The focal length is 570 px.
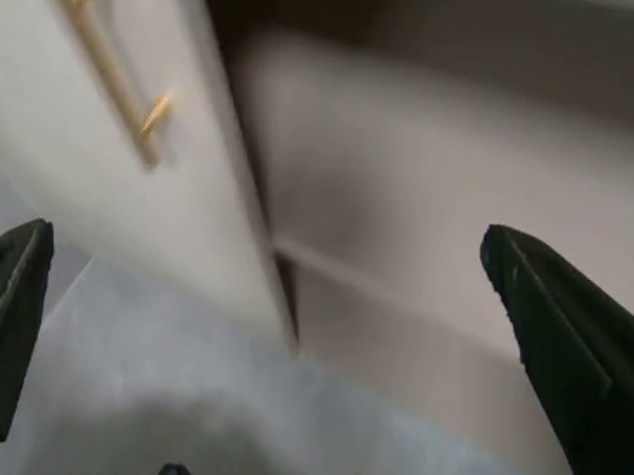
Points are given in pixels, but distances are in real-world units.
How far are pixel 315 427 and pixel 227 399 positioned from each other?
0.134m

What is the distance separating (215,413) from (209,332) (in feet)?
0.400

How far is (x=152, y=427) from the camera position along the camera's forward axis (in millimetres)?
809

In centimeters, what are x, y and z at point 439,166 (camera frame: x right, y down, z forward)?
(10.5, -6.2, 51.6)

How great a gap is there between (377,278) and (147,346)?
20.15 inches

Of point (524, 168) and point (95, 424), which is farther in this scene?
point (95, 424)

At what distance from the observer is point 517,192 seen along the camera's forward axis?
19.60 inches

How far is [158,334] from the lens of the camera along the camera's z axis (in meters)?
0.866

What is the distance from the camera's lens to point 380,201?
1.673ft

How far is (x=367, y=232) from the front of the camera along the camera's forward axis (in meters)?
0.500

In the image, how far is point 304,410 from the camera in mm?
797

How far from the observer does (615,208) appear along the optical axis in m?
0.483

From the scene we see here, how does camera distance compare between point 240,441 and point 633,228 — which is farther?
point 240,441

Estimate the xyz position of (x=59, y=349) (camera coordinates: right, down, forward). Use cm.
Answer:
(-42.1, 18.4, 87.0)

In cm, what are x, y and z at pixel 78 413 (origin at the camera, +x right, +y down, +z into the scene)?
(-36.9, 27.5, 82.6)

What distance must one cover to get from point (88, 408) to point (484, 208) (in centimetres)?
65.7

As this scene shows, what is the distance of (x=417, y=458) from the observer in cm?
75.3

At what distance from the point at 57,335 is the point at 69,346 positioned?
3.0cm

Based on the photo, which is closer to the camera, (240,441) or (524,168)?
(524,168)

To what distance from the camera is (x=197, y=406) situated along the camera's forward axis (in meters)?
0.816

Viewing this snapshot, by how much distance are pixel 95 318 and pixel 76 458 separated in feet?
0.718
